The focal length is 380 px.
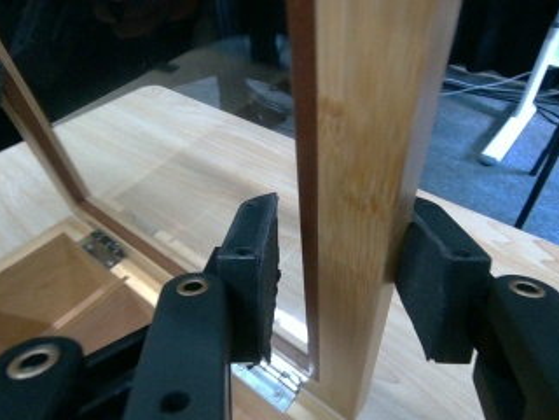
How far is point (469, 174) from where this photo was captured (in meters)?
1.309

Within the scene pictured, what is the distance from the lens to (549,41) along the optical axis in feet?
4.182

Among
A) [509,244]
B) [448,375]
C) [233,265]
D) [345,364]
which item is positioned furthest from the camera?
[509,244]

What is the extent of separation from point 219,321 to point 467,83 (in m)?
2.021

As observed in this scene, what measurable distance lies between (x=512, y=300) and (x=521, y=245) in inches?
12.10

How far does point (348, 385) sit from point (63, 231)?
8.43 inches

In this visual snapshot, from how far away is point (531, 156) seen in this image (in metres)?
1.356

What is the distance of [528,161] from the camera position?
1335 millimetres

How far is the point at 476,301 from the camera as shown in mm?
71

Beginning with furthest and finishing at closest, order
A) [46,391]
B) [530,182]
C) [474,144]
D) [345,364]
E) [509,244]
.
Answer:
[474,144] > [530,182] > [509,244] > [345,364] > [46,391]

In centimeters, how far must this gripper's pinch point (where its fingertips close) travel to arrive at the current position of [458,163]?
141.2

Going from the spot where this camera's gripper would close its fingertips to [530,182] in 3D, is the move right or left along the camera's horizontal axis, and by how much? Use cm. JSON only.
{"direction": "right", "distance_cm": 84.5}

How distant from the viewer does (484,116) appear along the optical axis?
1577 mm

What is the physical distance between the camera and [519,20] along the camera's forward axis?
1.588 metres

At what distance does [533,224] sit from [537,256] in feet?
3.204

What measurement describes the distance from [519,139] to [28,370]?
1723mm

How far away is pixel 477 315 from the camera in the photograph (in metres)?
0.070

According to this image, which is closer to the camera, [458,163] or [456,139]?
[458,163]

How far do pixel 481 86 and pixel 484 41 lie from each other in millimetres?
243

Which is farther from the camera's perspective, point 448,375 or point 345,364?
point 448,375

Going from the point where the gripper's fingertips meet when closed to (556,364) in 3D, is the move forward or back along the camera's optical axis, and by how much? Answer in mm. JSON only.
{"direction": "back", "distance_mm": 62}

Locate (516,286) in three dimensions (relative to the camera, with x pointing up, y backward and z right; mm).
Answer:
(-14, -67, 43)

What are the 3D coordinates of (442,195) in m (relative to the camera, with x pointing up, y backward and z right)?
(0.049, -1.239, 0.545)

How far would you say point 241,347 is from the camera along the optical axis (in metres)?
0.077

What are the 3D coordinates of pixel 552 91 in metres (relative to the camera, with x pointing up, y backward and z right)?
(0.514, -1.584, 1.192)

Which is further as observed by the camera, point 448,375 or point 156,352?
point 448,375

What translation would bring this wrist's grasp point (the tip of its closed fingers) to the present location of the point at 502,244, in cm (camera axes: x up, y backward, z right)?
(-2.3, -20.9, 18.0)
